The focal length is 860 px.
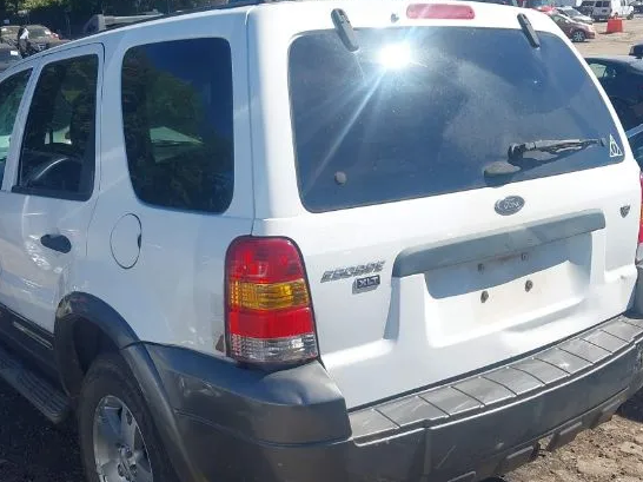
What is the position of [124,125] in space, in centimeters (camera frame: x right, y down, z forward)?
(-71, -41, 309)

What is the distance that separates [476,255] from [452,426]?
0.56 metres

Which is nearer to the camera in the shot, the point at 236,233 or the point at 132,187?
the point at 236,233

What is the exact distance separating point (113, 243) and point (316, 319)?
0.90 m

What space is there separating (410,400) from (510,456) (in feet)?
1.32

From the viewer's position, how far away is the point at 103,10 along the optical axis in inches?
1943

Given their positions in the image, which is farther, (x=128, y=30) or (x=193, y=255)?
(x=128, y=30)

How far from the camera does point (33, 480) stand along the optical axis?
12.8 feet

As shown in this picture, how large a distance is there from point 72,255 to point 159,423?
87 cm

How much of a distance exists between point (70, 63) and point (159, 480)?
1.80m

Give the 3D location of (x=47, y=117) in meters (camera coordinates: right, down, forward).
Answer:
(-1.20, -0.54, 3.78)

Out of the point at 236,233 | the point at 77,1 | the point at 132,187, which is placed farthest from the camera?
the point at 77,1

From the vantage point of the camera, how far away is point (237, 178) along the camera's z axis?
253 centimetres

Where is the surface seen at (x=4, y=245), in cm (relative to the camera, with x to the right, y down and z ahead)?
(-146, 2, 397)

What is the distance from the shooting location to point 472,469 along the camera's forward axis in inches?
105

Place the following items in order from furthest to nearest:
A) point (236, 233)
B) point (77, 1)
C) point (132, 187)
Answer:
1. point (77, 1)
2. point (132, 187)
3. point (236, 233)

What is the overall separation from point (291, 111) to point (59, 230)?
4.25ft

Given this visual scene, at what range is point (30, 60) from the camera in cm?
406

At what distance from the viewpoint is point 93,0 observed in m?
49.6

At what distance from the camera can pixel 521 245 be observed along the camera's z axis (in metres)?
2.92

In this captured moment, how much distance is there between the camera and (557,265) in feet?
10.2

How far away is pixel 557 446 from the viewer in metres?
2.96
